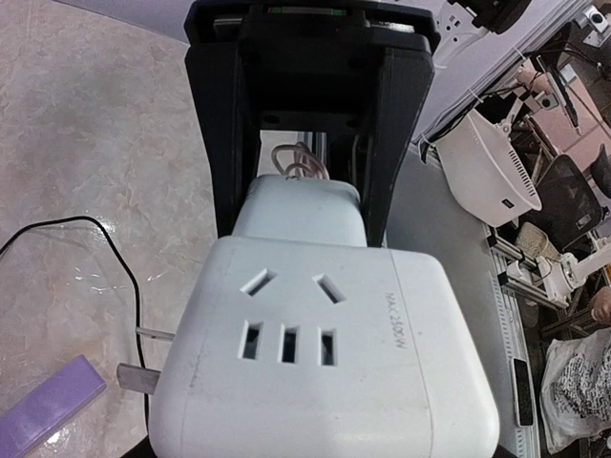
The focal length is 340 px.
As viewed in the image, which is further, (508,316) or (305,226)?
(508,316)

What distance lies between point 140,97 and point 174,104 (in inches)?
2.11

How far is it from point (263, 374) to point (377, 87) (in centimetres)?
9.6

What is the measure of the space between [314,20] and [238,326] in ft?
0.341

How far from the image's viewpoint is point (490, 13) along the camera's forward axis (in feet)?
1.097

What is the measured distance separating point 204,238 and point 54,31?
0.474 m

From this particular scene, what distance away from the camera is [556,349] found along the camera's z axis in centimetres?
78.4

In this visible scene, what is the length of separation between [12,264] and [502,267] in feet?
3.132

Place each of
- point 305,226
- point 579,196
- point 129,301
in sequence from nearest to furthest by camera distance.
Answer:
1. point 305,226
2. point 129,301
3. point 579,196

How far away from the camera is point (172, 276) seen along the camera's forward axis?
1.105 feet

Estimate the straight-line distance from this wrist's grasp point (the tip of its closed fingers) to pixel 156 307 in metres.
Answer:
0.265

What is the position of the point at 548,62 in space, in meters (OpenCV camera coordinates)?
(0.539, -0.373, 0.551)

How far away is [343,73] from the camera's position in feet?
0.394

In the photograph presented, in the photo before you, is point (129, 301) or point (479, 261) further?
point (479, 261)

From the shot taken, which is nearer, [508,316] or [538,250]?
[508,316]

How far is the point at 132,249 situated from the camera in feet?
1.067

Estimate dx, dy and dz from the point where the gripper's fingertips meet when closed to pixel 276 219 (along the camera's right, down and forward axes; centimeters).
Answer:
(-1.0, -5.4, 0.3)

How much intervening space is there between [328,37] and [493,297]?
731mm

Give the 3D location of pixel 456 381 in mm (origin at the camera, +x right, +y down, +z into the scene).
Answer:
(25, 25, 49)

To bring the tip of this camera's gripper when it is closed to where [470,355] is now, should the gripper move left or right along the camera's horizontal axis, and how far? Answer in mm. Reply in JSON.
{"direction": "right", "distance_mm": 29}

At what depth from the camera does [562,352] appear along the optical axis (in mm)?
759

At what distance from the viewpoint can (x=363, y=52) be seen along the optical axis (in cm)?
10.7

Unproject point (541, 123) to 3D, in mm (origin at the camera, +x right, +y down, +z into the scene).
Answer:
(2928, -1322, 3349)

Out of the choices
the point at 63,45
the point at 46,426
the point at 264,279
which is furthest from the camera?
the point at 63,45

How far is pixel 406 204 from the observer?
2.128 ft

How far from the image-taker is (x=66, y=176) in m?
0.317

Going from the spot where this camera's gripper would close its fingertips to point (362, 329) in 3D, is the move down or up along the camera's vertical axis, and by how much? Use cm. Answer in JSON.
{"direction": "up", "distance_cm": 3.3}
